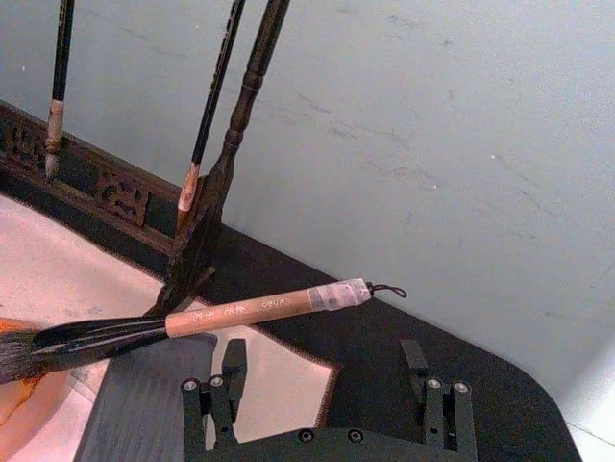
How wide is the tan handle seen at <342, 294>, so I know how far to open the claw (inches)?
My estimate is 0.5 inches.
Along whichever side is longest, how long is the tan handle seen at <342, 294> (inches)?
4.4 inches end to end.
Checking: how far is the brush seen at <31, 353> from my camera right now (inches)?
Looks like 7.9 inches.
